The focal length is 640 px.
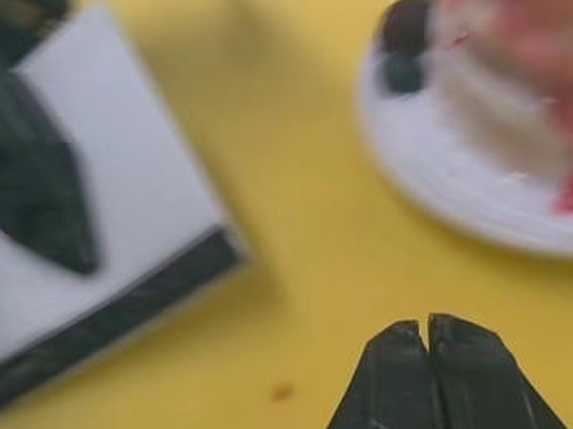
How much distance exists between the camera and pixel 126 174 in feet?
0.539

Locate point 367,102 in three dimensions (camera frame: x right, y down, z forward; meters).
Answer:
(0.023, -0.031, 0.182)

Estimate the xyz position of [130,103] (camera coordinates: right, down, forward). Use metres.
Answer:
(-0.038, -0.027, 0.167)

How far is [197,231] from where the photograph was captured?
0.155 meters

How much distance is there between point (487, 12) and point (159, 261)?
0.300 ft

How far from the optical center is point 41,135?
166 millimetres

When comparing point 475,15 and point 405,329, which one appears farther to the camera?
point 475,15

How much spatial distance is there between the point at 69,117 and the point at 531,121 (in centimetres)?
11.2

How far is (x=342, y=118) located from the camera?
0.654ft

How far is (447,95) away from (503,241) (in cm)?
4.0

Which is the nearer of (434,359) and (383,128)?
(434,359)

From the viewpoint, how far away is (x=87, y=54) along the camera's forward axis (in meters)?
0.172

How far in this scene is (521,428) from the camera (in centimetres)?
6.5

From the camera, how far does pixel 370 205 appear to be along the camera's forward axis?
0.579ft

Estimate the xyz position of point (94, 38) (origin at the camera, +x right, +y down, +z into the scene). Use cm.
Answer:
(-4.7, -4.3, 17.2)

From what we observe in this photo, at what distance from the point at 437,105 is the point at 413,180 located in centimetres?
2.1

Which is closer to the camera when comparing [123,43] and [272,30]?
[123,43]

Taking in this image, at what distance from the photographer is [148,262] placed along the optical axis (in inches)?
6.19

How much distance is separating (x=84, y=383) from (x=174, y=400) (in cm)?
2.5

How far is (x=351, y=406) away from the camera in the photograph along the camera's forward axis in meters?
0.073

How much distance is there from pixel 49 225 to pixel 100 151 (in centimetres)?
2.2

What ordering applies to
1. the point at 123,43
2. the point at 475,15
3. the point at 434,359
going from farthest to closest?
the point at 123,43
the point at 475,15
the point at 434,359

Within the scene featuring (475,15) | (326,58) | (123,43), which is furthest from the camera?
(326,58)
